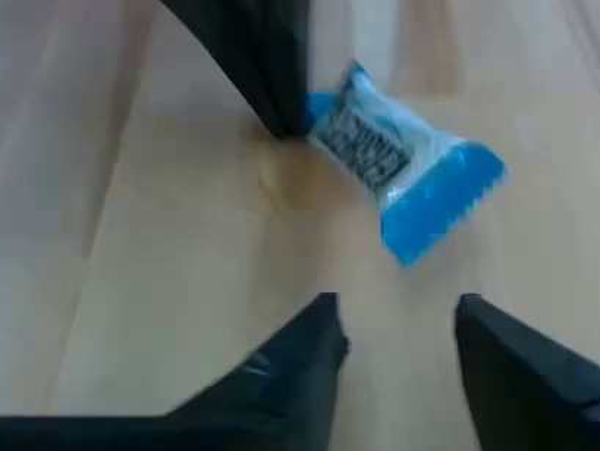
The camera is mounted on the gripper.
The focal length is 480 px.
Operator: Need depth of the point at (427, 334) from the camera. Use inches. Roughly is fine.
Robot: 5 in.
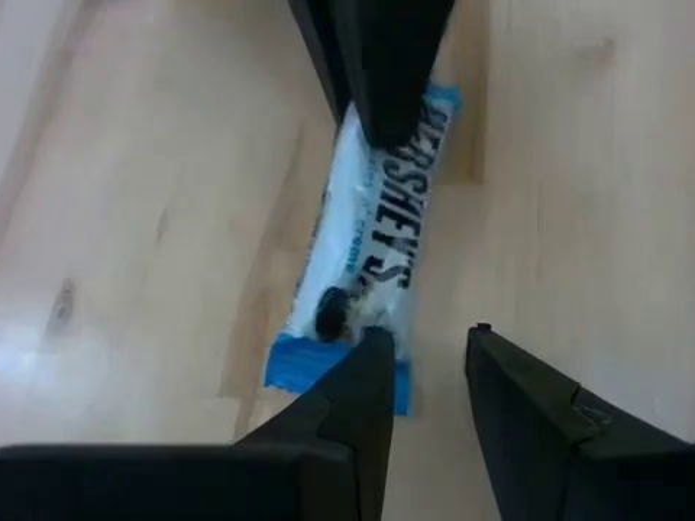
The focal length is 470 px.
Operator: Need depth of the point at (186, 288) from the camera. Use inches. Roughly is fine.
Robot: 6 in.
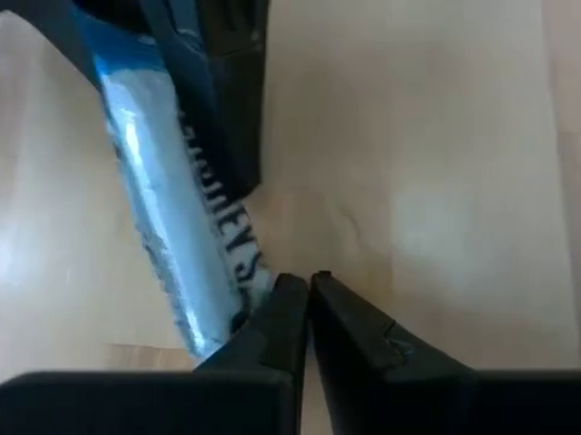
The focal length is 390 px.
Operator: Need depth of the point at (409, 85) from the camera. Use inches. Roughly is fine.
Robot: 5 in.
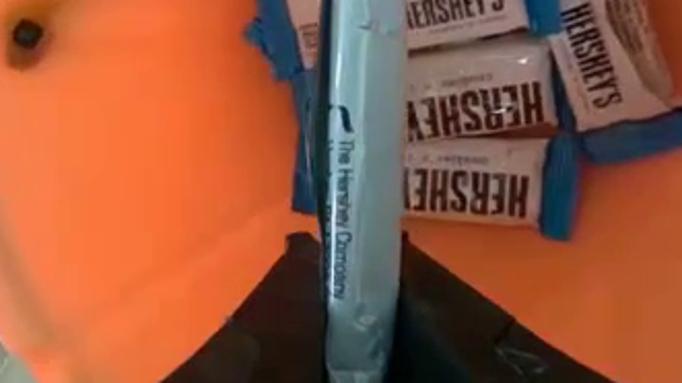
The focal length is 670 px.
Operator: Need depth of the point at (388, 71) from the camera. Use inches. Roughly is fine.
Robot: 3 in.
